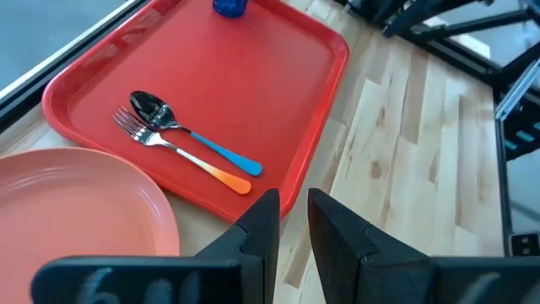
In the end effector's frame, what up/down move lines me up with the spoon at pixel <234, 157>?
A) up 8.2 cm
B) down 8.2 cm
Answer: B
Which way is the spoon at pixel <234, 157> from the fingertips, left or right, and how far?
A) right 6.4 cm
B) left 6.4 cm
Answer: B
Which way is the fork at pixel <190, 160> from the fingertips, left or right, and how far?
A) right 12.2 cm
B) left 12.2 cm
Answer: B
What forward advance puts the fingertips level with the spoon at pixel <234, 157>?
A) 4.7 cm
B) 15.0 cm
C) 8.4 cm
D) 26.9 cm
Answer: D
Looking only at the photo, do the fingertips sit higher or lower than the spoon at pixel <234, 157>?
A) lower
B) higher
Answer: A
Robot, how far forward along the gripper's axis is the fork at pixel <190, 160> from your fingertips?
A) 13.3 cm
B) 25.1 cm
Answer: B
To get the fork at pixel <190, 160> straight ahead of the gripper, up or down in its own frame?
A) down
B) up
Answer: A
